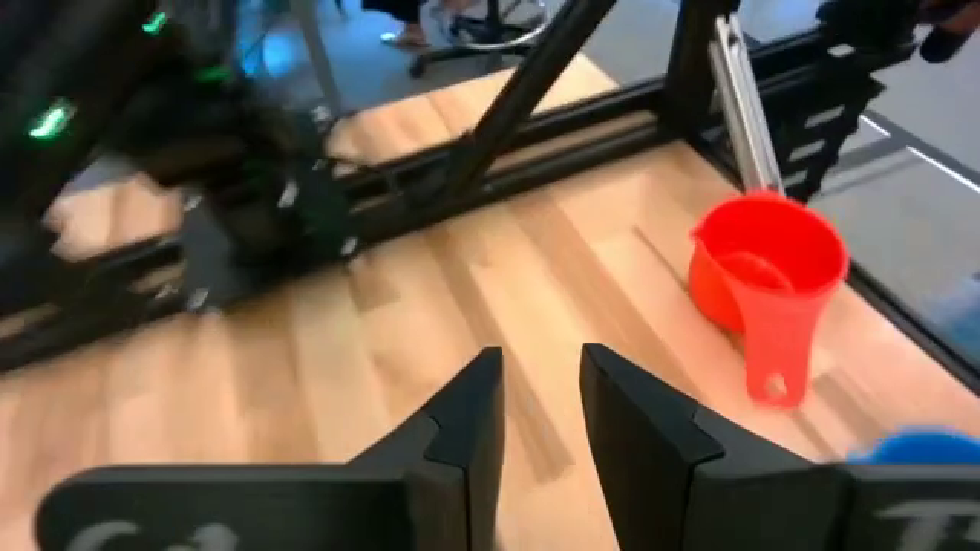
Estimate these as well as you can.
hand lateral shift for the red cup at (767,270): 179 millimetres to the right.
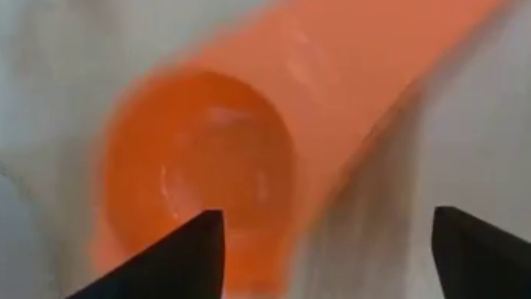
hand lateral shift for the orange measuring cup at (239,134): 22 millimetres to the left.
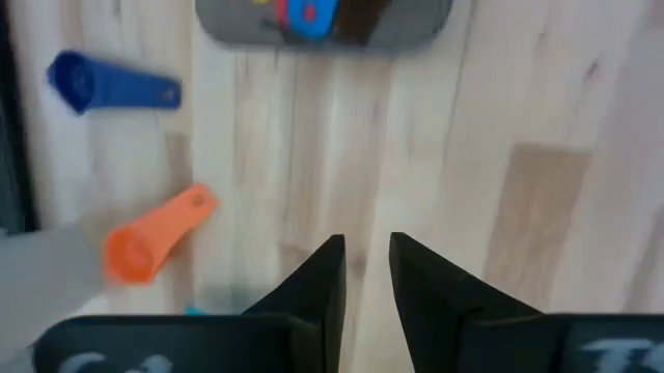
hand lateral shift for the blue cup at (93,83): 233 millimetres to the left.
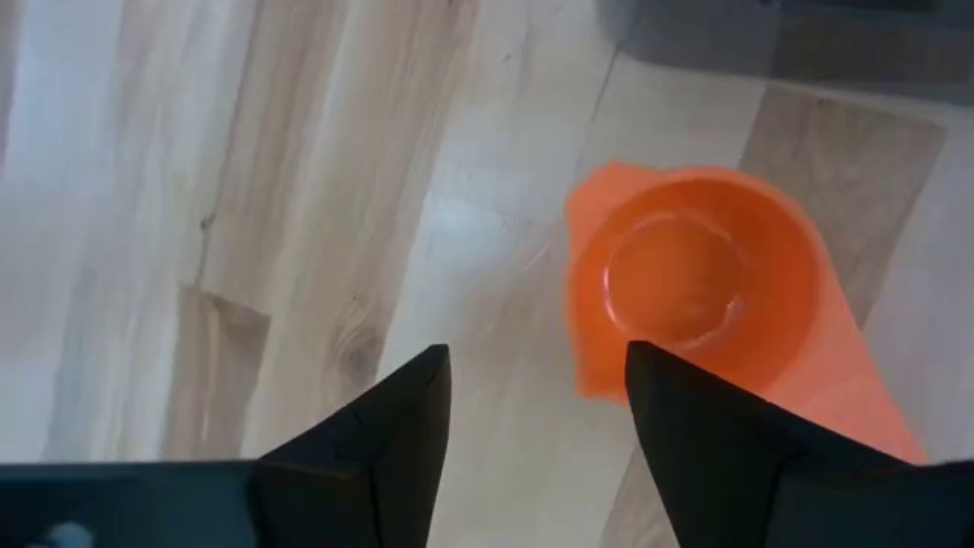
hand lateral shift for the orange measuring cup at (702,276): 50 millimetres to the right.
